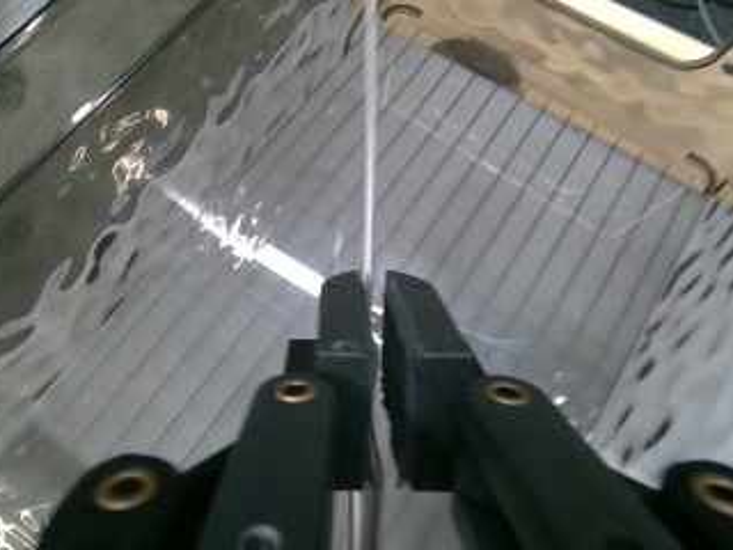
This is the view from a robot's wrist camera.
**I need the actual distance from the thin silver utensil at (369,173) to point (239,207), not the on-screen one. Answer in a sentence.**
From the thin silver utensil at (369,173) to point (239,207) it is 5 cm.

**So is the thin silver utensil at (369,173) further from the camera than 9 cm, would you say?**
yes

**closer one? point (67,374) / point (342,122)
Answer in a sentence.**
Depth-wise, of point (67,374) and point (342,122), the nearer is point (67,374).

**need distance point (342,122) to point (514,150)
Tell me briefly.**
Straight-line distance, point (342,122) to point (514,150): 7 cm.

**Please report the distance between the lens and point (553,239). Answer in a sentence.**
The z-distance from the camera to point (553,239) is 19 cm.

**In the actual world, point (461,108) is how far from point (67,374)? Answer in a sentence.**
The estimated distance from point (67,374) to point (461,108) is 17 cm.

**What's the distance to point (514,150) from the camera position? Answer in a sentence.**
The distance between the camera and point (514,150) comes out to 20 cm.

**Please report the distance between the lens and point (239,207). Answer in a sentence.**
Point (239,207) appears at a camera distance of 18 cm.

